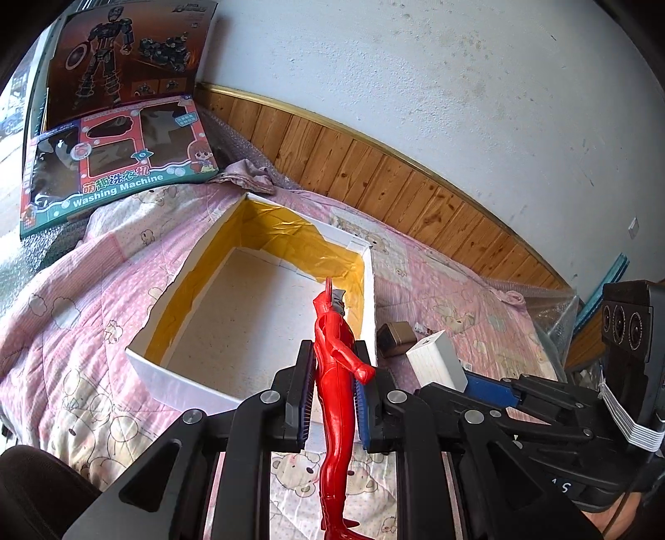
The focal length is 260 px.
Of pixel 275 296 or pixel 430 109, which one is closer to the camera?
pixel 275 296

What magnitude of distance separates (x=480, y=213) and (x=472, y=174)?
131mm

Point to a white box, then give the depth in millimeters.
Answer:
[175, 376], 160 millimeters

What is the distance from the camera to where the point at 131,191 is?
356 millimetres

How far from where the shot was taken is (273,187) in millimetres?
677

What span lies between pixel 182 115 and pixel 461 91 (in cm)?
72.0

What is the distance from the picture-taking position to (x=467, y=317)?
625 mm

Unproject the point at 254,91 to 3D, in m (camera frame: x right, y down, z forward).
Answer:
(-0.215, -0.529, 0.540)

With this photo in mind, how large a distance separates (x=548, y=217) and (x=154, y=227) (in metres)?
1.115

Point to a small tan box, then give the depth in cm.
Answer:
(395, 338), 40.0 cm

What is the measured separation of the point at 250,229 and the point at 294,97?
1.400ft

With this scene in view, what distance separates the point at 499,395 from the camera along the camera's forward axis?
0.436 ft

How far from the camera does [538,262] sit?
74.1 cm

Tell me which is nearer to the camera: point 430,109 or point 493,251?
point 430,109

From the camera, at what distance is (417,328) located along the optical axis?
50.4 cm

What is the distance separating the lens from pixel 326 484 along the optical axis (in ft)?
0.260

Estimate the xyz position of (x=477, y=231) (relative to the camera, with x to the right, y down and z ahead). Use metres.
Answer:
(0.471, -0.165, 0.723)

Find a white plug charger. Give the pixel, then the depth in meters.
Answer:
(437, 359), 0.135 meters

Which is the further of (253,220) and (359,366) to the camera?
(253,220)

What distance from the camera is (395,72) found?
473 mm
